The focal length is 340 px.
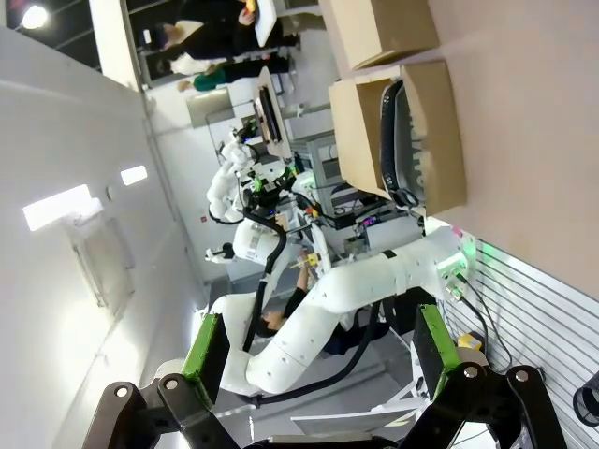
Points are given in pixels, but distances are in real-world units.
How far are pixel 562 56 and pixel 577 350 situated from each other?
1.712ft

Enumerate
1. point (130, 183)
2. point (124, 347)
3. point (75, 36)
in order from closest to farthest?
1. point (124, 347)
2. point (130, 183)
3. point (75, 36)

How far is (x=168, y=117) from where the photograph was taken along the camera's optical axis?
5297 mm

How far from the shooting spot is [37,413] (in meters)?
1.265

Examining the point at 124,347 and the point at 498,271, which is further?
the point at 124,347

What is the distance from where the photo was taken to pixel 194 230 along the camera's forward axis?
228.54 inches

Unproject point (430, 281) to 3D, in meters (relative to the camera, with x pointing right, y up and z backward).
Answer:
(0.334, -0.124, -0.820)

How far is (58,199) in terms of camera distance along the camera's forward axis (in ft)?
7.112

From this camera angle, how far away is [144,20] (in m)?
4.886

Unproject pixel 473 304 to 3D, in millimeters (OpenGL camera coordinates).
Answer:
(460, -191, -812)

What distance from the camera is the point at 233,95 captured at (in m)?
5.413

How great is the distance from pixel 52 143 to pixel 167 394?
3.007 m

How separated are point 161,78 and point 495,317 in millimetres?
5954

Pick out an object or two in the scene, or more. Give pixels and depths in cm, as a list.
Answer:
- box (439,141): 48.0 cm

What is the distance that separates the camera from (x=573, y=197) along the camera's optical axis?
303 mm

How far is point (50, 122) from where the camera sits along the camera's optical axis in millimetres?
2206

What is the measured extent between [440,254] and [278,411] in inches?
145.09
